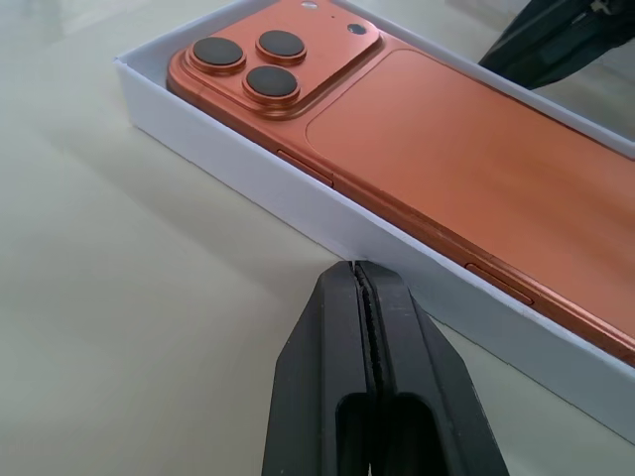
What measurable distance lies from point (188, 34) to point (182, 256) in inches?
2.69

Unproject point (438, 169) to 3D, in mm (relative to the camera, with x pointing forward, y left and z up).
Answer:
(102, -31, 19)

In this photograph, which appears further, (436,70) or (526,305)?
(436,70)

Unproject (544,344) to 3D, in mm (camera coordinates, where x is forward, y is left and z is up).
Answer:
(87, -51, -24)

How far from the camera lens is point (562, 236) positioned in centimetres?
9.8

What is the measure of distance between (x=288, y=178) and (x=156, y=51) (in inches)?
2.24

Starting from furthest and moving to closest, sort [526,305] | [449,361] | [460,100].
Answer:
[460,100]
[526,305]
[449,361]

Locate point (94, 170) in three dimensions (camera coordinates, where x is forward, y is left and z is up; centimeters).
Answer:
(11.1, 6.4, 2.0)

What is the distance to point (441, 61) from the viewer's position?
139mm

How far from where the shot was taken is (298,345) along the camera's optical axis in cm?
6.6

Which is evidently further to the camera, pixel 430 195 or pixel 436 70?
pixel 436 70

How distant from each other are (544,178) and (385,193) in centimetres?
5.3

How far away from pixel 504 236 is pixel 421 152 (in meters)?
0.031

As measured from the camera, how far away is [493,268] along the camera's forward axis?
0.087 meters

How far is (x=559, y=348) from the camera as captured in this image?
86 millimetres

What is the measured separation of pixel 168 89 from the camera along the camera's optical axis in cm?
10.6

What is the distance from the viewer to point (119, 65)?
10.3 centimetres

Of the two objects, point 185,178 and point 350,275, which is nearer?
point 350,275

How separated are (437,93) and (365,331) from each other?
0.304 feet

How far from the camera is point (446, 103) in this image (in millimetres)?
124

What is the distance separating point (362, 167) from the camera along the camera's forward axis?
0.316 feet

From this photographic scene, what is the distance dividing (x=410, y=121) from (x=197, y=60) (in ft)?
0.200

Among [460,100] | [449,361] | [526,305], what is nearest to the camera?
[449,361]
